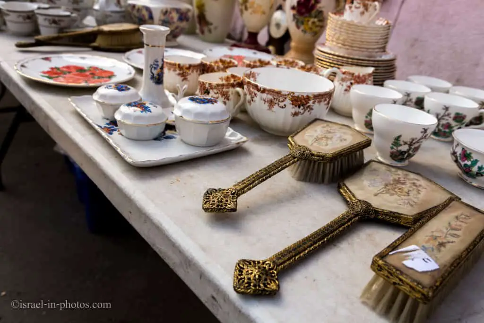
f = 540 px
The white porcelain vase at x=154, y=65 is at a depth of 91.2 centimeters.
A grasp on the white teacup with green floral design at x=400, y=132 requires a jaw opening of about 9.4 centimeters.
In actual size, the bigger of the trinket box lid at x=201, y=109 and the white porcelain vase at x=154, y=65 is the white porcelain vase.
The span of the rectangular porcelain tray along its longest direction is 25.7 centimeters.
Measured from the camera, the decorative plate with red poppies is 108.3 centimeters away.
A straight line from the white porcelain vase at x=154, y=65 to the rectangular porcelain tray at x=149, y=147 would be 19.4 centimeters long.
